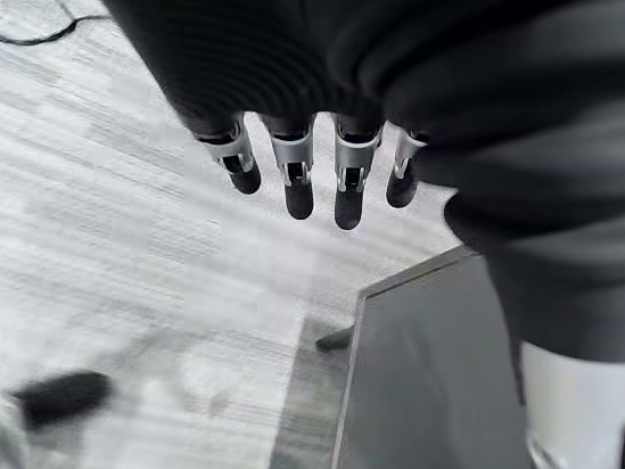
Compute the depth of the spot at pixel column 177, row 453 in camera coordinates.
The depth is 0.556 metres.
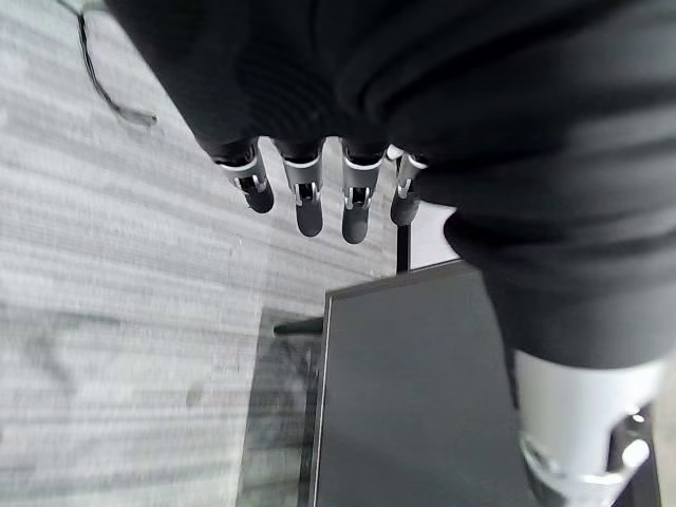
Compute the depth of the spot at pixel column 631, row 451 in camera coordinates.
The depth is 0.069 metres.
